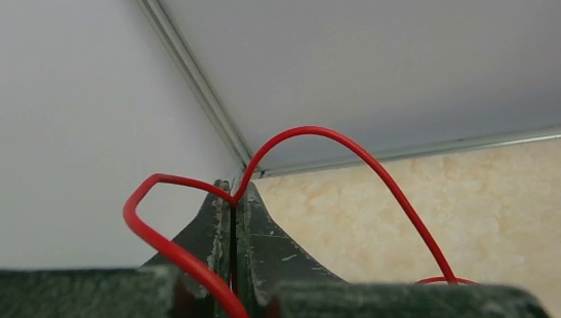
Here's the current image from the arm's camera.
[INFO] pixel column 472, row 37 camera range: 27.2in
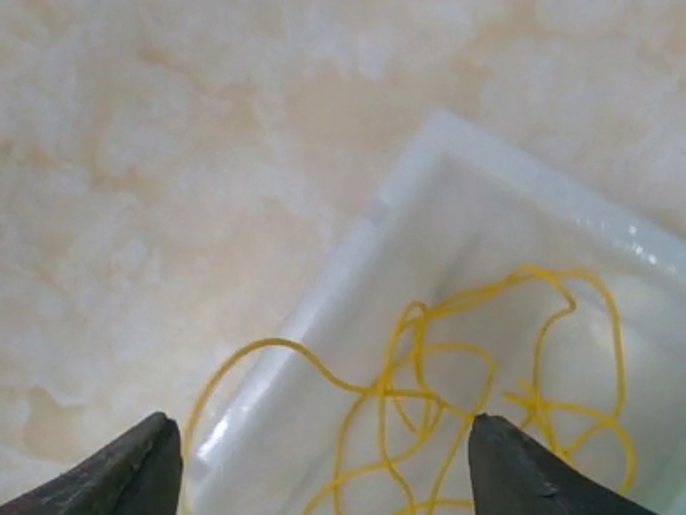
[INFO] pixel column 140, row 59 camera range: 13.9in
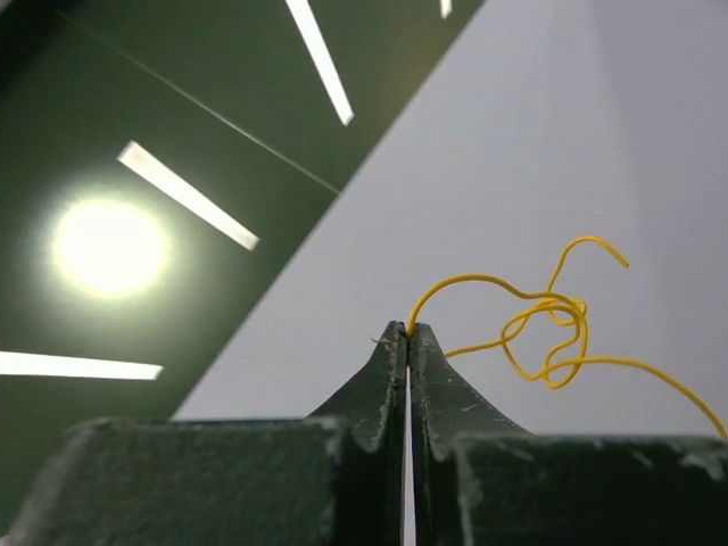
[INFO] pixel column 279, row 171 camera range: 42.2in
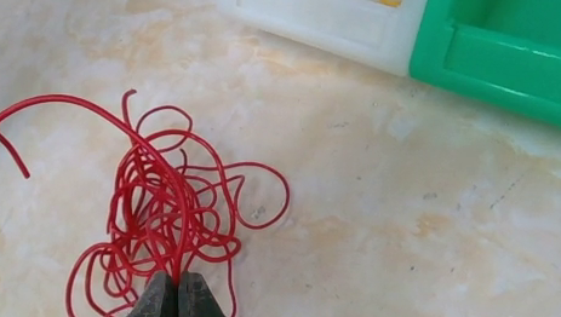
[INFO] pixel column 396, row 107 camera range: 11.4in
